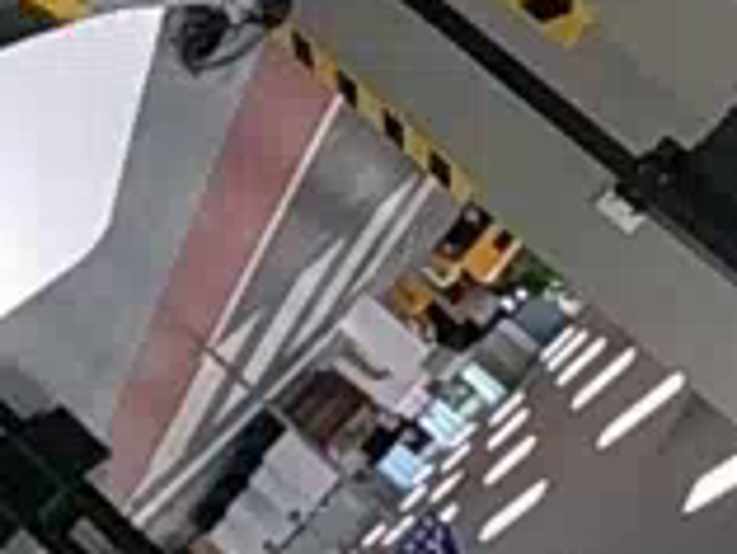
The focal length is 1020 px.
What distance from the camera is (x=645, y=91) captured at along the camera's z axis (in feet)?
8.69

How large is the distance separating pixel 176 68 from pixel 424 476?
29.895 feet

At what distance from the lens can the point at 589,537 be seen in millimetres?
6899

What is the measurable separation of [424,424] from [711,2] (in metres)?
9.48

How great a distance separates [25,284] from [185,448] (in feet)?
23.63

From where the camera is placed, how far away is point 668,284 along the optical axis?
2.79 metres

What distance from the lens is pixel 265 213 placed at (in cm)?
522.8

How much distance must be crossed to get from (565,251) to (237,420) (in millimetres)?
6158

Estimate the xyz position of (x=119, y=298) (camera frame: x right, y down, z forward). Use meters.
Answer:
(-1.066, 0.090, 4.356)

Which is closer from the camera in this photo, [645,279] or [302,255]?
[645,279]

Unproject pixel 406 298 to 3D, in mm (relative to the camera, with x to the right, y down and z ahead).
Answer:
(406, 228, 11155)

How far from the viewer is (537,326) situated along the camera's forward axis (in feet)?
39.52

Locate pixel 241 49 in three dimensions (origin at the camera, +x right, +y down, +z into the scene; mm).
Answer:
(-366, -658, 2923)

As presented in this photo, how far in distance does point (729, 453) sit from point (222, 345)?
3121 millimetres

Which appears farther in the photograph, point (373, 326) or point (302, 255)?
point (373, 326)

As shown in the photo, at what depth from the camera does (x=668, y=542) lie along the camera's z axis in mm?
5586

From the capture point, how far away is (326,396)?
35.271 ft

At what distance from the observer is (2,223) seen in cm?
80.4

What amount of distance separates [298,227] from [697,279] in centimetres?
345.2

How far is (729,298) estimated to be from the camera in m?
2.71

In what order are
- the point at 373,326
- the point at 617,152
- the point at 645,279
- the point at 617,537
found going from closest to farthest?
the point at 617,152 < the point at 645,279 < the point at 617,537 < the point at 373,326

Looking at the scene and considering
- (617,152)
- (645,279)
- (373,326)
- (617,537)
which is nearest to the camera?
(617,152)
